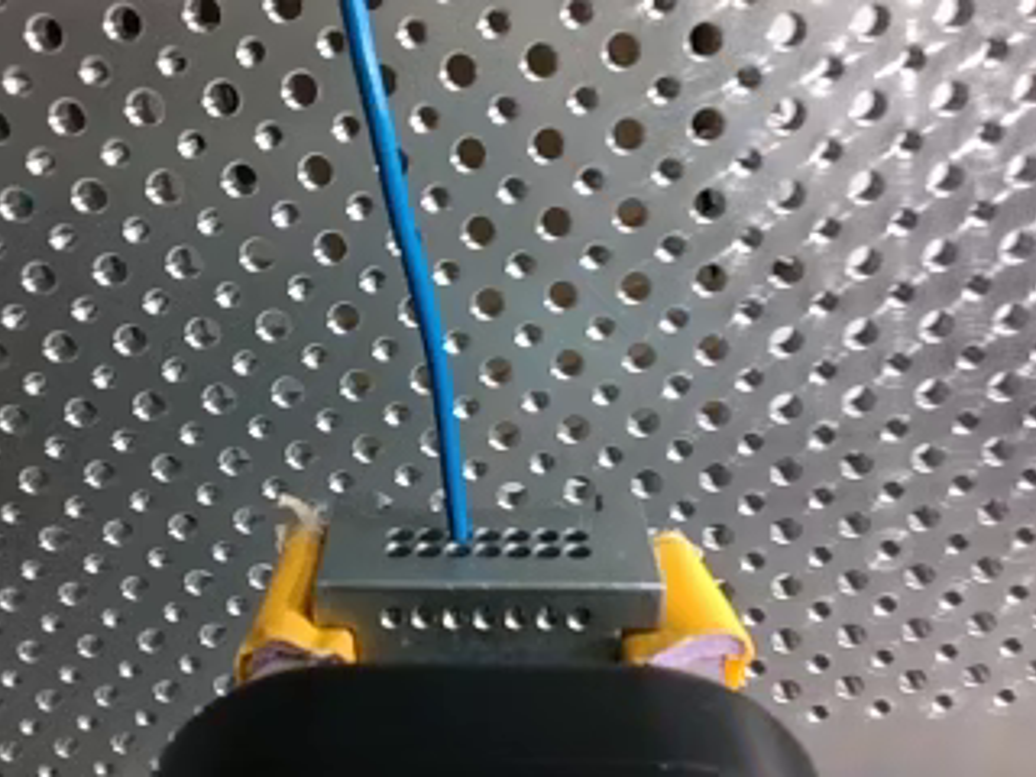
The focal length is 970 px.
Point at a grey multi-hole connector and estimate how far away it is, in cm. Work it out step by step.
Pixel: (532, 594)
Opposite edges: (318, 585), (658, 585)
Size in the image = 658 - 318 = 340 px
Actual size ~ 4.3 cm
Distance = focal length * actual size / size in the image = 970 * 4.3 / 340 = 12.3 cm
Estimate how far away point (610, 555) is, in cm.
12.7
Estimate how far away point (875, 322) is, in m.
0.267
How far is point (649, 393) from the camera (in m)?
0.275
